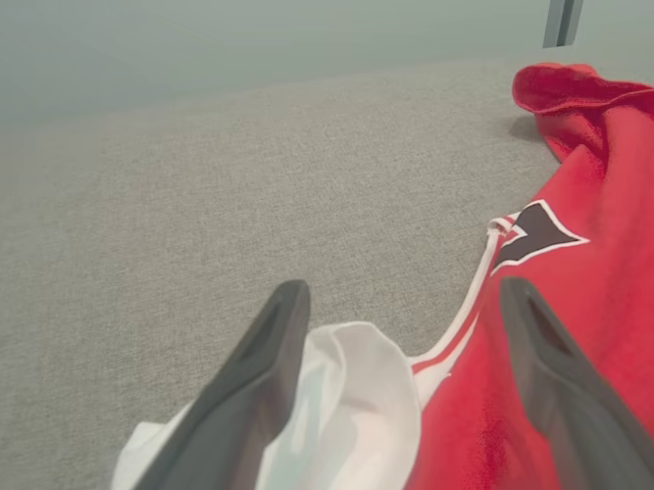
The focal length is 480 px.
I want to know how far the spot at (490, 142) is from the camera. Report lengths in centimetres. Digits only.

29.5

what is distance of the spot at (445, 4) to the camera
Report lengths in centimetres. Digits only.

69.1

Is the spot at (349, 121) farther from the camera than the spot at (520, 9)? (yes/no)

No

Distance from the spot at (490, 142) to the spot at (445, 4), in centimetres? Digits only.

49.4

